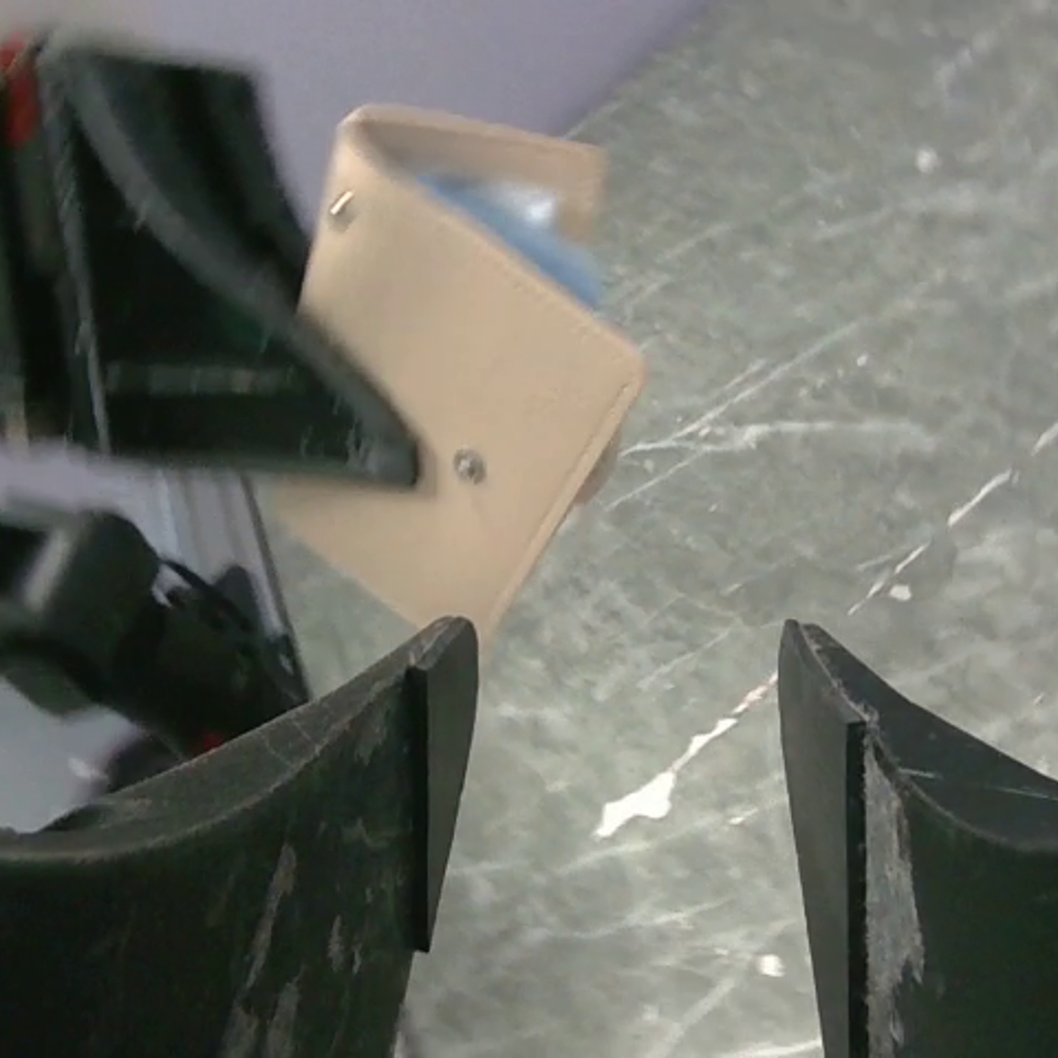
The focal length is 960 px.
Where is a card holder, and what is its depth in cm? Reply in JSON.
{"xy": [499, 364], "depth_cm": 21.8}
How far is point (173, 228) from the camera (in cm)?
22.0
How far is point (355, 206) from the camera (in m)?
0.215
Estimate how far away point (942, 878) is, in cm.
6.2
